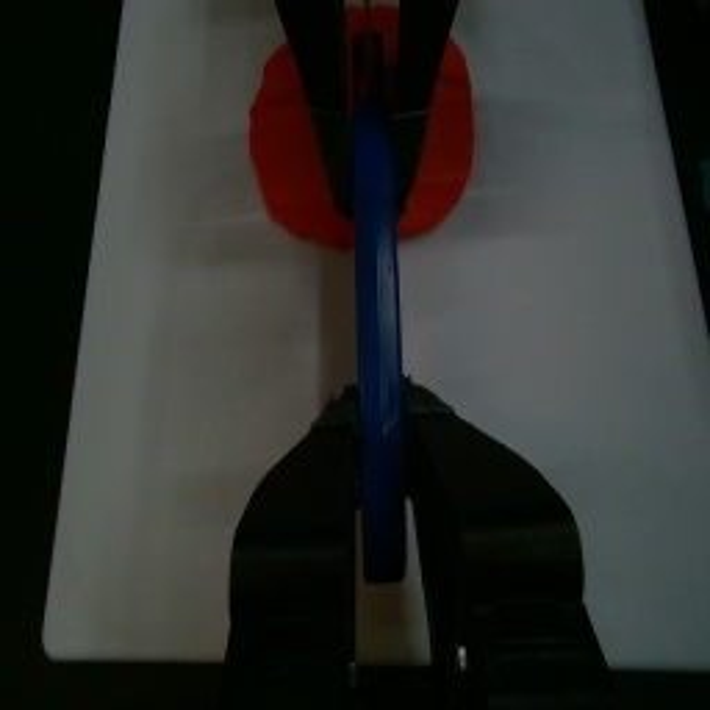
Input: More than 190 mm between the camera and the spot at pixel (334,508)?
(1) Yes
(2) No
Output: 2
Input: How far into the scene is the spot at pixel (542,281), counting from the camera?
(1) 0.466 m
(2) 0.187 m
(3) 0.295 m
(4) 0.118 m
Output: 2
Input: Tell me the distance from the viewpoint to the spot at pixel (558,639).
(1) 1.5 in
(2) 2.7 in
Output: 2
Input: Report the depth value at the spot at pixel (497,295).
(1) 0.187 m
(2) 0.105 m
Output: 1
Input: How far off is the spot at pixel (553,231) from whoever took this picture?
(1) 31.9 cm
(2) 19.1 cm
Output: 2
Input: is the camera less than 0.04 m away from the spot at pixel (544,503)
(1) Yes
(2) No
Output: 2
